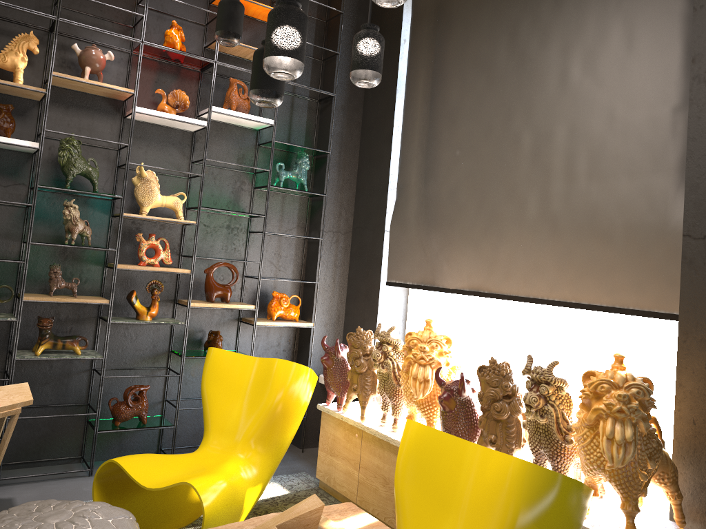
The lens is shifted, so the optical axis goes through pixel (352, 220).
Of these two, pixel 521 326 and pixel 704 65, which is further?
pixel 521 326

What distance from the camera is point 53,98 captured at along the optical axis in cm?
388

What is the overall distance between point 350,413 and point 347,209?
1.76 metres

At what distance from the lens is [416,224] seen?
4.27 m

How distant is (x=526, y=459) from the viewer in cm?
306

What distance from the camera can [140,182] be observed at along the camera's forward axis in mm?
3991

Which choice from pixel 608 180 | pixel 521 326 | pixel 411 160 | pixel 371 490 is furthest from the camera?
pixel 411 160

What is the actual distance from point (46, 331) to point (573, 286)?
3.05 meters

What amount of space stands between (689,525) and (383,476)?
1.49m

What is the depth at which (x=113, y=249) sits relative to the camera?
12.5ft

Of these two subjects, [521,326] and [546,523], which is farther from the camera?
[521,326]

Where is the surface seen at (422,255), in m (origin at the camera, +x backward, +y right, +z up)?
(-4.19, 0.48, -0.24)

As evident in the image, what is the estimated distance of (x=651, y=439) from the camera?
7.26 ft

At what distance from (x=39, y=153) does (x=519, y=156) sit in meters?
2.82

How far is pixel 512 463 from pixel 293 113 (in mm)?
3558

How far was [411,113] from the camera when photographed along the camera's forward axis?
4.47 metres

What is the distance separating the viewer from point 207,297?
14.1ft

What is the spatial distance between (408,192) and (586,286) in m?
1.60

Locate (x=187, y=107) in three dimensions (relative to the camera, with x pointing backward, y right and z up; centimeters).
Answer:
(-422, -115, 78)

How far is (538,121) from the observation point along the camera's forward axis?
11.5 feet

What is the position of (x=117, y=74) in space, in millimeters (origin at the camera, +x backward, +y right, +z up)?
(-4105, -1585, 981)

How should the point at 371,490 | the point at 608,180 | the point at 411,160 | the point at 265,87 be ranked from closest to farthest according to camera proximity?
the point at 265,87
the point at 608,180
the point at 371,490
the point at 411,160

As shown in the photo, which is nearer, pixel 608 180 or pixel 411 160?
pixel 608 180
